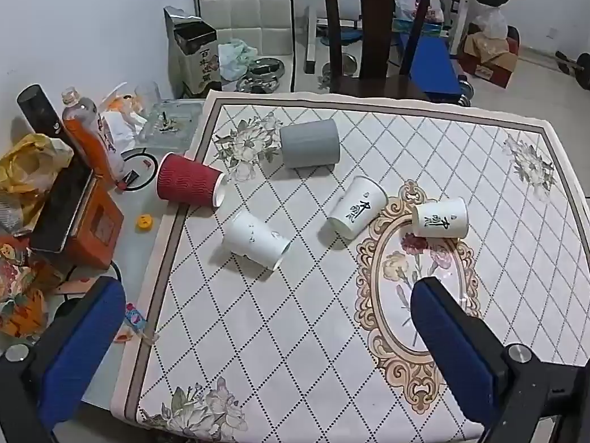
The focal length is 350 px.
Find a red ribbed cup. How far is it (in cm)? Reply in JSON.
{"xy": [188, 181], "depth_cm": 58.3}
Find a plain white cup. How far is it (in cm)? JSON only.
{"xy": [255, 239], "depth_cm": 51.4}
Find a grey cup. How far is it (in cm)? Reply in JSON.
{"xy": [310, 144], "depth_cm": 61.4}
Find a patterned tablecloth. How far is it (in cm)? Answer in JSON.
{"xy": [518, 247], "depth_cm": 51.7}
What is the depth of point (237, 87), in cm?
133.8
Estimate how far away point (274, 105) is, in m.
0.79
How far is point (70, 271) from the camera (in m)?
0.56
